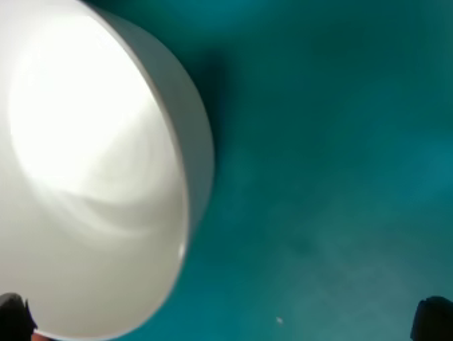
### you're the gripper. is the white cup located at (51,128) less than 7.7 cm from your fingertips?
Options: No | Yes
No

